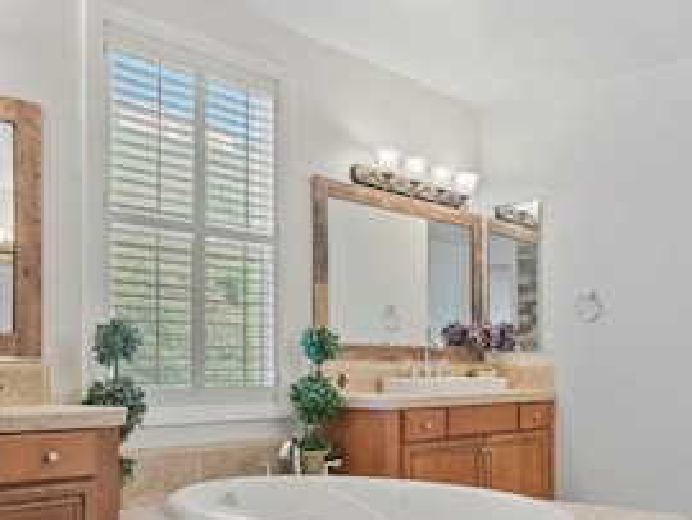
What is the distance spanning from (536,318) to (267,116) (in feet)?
5.88

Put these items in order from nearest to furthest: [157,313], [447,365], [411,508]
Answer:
[411,508] < [157,313] < [447,365]

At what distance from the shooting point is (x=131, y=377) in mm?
3348

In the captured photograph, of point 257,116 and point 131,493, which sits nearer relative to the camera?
point 131,493

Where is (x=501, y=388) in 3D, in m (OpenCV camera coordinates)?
(0.84, 0.70, 4.30)

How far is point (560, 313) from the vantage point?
14.4ft

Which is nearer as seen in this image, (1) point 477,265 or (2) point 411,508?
(2) point 411,508

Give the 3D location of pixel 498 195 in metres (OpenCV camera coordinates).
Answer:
(0.92, -0.38, 4.83)

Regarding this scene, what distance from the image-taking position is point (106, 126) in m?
3.43

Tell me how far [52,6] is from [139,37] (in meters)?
0.32

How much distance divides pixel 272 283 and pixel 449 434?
1.07 m

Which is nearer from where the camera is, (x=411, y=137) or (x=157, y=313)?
(x=157, y=313)

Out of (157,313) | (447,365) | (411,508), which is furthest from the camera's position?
(447,365)

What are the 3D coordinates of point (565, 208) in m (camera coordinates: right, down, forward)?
(1.23, -0.29, 4.46)

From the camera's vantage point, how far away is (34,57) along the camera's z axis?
10.8 ft

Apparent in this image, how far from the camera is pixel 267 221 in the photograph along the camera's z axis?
3868 millimetres

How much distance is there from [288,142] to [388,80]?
79 cm

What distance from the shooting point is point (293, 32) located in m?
4.06

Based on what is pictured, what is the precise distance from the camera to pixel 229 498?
119 inches

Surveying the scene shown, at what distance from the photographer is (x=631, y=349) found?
400 centimetres

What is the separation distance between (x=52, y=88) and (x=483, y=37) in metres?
1.81

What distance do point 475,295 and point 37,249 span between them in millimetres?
2349

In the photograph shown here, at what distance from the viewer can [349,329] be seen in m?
4.11
